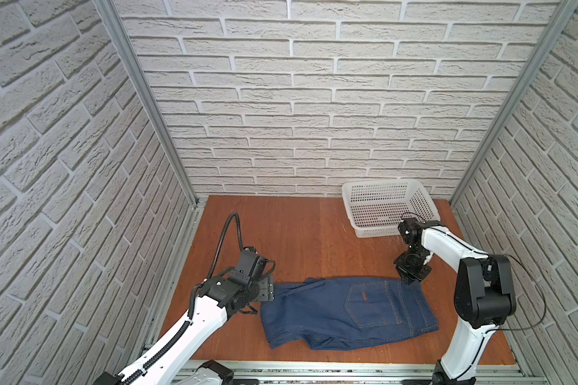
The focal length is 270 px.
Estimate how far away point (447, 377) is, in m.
0.66
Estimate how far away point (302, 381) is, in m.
0.79
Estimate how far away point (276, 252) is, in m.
1.07
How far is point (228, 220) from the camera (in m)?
0.66
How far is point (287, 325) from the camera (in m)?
0.80
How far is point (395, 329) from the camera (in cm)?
84.7
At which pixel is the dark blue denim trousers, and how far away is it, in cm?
(318, 314), 87.7 cm
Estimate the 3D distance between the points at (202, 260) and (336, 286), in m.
0.52
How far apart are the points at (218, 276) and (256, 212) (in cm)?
66.1
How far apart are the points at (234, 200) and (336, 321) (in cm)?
72.3
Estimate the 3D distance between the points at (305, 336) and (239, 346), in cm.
21.5
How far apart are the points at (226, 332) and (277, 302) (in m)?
0.19
